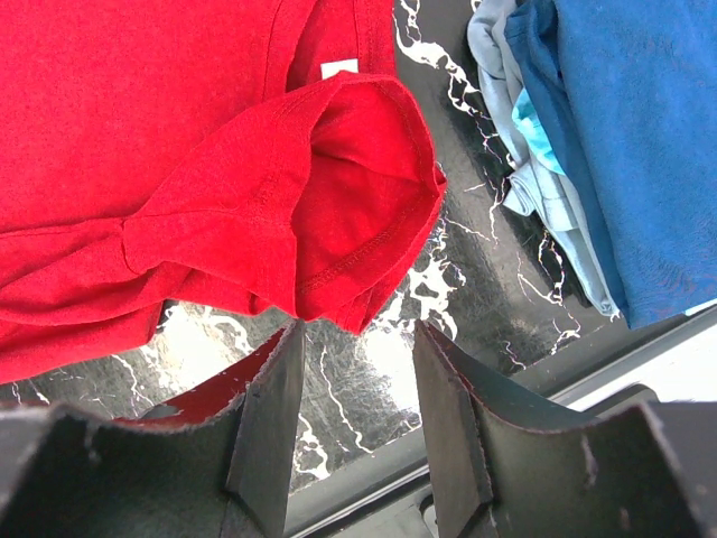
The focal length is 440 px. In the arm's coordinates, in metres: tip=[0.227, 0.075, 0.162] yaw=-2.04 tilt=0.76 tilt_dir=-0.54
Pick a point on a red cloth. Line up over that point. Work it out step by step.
Red cloth: pixel (185, 161)
Going straight down, the gripper lands at: (347, 284)
Gap right in the image ≈ -0.088 m
Gap up in the image ≈ 0.071 m
Image right, in the arm's axes = (cos(yaw), sin(yaw)) = (cos(-2.04), sin(-2.04)) = (-0.452, -0.892)
Image up, in the arm's axes = (-sin(yaw), cos(yaw)) = (0.892, -0.452)
Move = gap right · image right + gap up · image up = -0.088 · (-0.452, -0.892) + 0.071 · (0.892, -0.452) = (0.103, 0.046) m
New position = tip + move = (0.227, 0.075) + (0.103, 0.046) = (0.330, 0.121) m
Length of the move = √(0.103² + 0.046²) = 0.113 m
Lined up already (within 0.02 m)? 0.113 ≥ 0.02, so no
